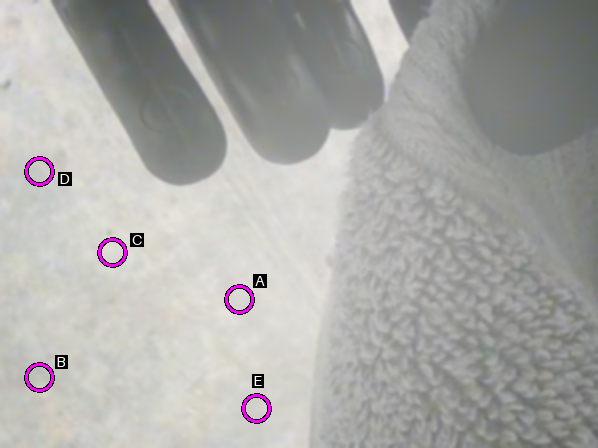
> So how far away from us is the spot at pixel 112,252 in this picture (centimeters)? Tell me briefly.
Looking through the camera, the spot at pixel 112,252 is about 69.6 cm away.
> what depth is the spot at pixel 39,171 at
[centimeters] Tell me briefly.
The camera is separated from the spot at pixel 39,171 by 67.7 cm.
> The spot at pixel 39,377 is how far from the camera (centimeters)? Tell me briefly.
The distance from the camera to the spot at pixel 39,377 is 67.9 cm.
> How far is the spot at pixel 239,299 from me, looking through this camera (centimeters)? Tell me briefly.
The distance from the camera to the spot at pixel 239,299 is 73.1 cm.
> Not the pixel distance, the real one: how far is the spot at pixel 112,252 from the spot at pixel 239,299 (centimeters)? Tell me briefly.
From the spot at pixel 112,252 to the spot at pixel 239,299 it is 13.6 cm.
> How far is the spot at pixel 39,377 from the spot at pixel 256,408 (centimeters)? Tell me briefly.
The distance from the spot at pixel 39,377 to the spot at pixel 256,408 is 21.4 cm.
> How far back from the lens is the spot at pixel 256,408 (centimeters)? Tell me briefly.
The camera is separated from the spot at pixel 256,408 by 73.6 cm.
